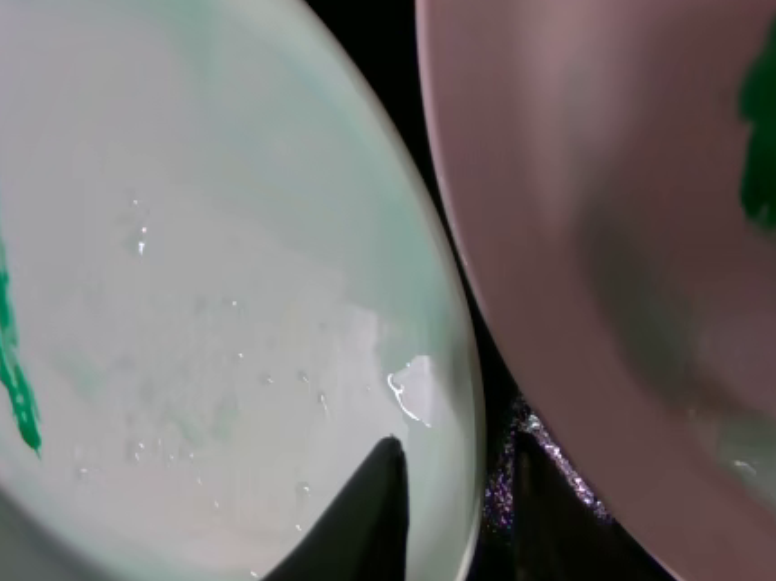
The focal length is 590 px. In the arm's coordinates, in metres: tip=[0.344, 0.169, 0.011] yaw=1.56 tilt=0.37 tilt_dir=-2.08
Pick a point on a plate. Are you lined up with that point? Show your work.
Plate: pixel (174, 318)
Spot straight below the gripper: (464, 455)
Error right in the image ≈ -0.064 m
Error up in the image ≈ 0.017 m
Image right, in the arm's axes = (cos(yaw), sin(yaw)) = (cos(1.56), sin(1.56)) = (0.011, 1.000)
Image up, in the arm's axes = (-sin(yaw), cos(yaw)) = (-1.000, 0.011)
Move = error right × image right + error up × image up = -0.064 × (0.011, 1.000) + 0.017 × (-1.000, 0.011) = (-0.018, -0.064) m
Target = tip + move = (0.344, 0.169) + (-0.018, -0.064) = (0.326, 0.105) m
Length of the move = √((-0.018)² + (-0.064)²) = 0.066 m
Lined up (within 0.02 m)? 0.066 ≥ 0.02, so no
